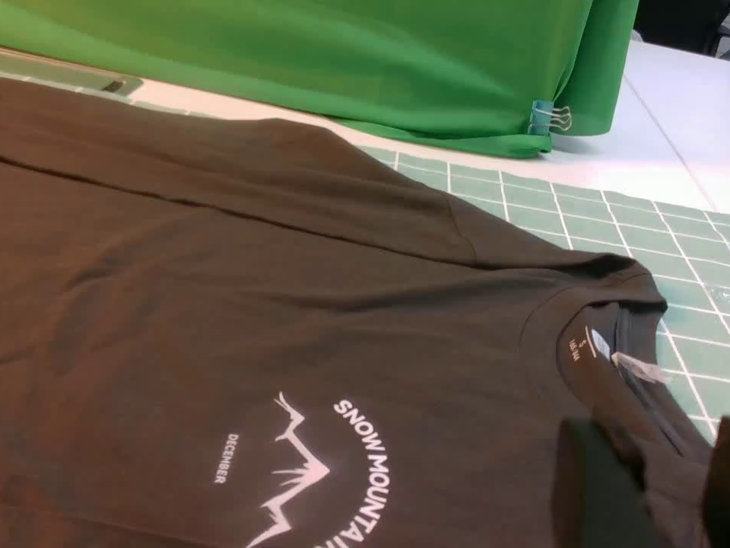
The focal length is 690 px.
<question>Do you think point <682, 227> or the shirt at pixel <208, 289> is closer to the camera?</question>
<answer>the shirt at pixel <208, 289></answer>
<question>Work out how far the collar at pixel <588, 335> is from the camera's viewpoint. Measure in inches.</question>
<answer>It's 15.0 inches away.</answer>
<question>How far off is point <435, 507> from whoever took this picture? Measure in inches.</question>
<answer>I'd say 10.9 inches.</answer>
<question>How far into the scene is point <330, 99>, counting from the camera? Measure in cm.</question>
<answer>Its depth is about 60.8 centimetres.</answer>
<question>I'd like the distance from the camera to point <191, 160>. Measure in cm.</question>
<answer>Point <191, 160> sits about 50.0 centimetres away.</answer>
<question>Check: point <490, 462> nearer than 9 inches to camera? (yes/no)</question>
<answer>no</answer>
